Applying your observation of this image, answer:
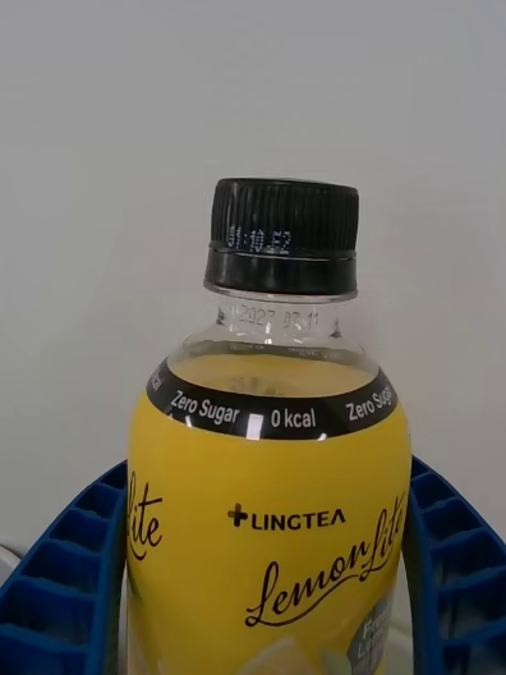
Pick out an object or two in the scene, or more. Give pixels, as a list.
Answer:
- bottle (271,517)

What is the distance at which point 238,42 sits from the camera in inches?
7.66

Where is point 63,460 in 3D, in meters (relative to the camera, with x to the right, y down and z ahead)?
(-0.099, 0.064, 0.265)

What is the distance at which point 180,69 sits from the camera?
203mm

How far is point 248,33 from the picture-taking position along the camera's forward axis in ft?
0.63

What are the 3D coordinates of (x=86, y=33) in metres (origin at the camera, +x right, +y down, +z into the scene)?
(-0.073, -0.132, 0.211)

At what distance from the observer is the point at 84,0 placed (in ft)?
0.68

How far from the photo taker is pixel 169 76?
0.672 ft

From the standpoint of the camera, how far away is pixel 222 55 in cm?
19.7

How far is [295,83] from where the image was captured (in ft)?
0.63

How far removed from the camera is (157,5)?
20.0cm
